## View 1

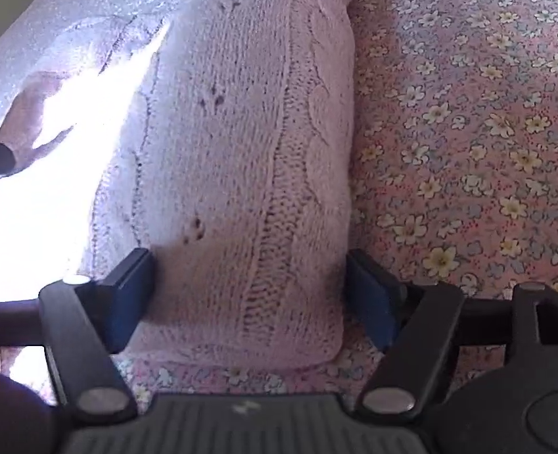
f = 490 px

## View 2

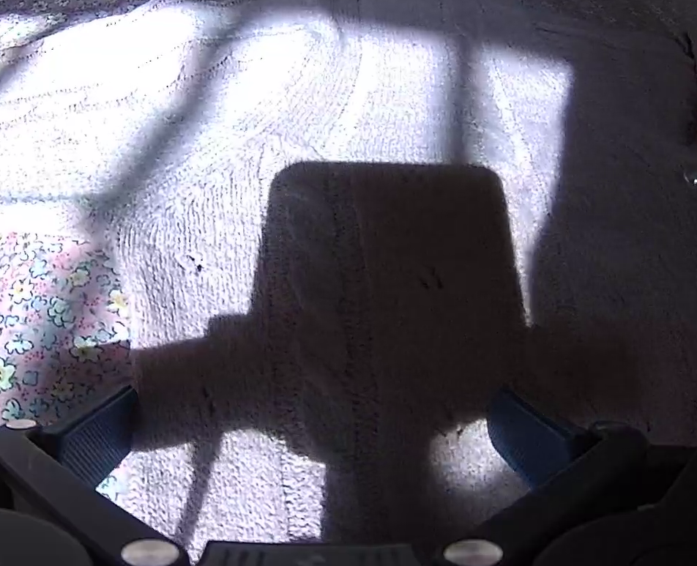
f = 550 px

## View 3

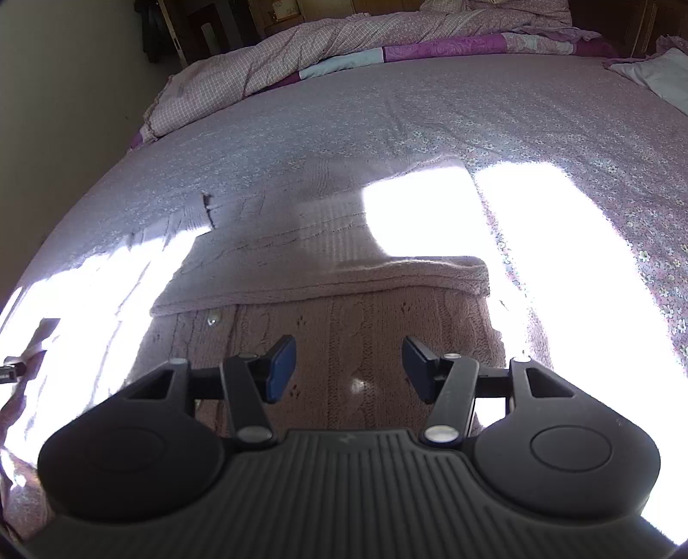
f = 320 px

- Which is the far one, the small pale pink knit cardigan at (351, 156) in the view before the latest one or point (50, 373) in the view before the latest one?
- the small pale pink knit cardigan at (351, 156) in the view before the latest one
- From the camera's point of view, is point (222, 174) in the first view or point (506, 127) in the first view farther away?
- point (506, 127) in the first view
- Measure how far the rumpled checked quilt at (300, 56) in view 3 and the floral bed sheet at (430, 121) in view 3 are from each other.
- about 69.6 centimeters
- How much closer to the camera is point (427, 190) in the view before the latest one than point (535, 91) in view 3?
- 25.0 centimeters
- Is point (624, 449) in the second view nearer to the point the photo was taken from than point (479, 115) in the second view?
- yes
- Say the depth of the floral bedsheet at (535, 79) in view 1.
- about 16.7 centimeters
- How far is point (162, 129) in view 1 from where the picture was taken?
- about 15.4 centimeters
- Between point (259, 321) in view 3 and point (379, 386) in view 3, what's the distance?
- about 10.1 centimeters
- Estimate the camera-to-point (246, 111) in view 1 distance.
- about 14.7 centimeters
